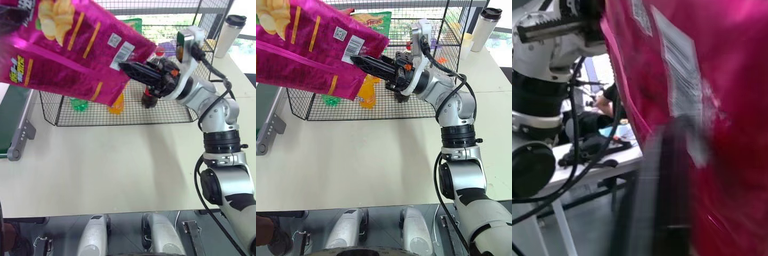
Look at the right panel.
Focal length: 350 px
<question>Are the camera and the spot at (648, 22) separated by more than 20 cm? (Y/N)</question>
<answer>N</answer>
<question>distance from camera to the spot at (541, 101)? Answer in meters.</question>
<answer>0.379 m</answer>
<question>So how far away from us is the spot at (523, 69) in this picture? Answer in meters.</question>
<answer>0.363 m</answer>
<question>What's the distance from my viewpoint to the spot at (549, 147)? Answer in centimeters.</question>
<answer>40.7 cm</answer>
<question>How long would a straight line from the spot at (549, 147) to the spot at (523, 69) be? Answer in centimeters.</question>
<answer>9.3 cm</answer>
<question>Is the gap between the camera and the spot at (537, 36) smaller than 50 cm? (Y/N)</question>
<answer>Y</answer>
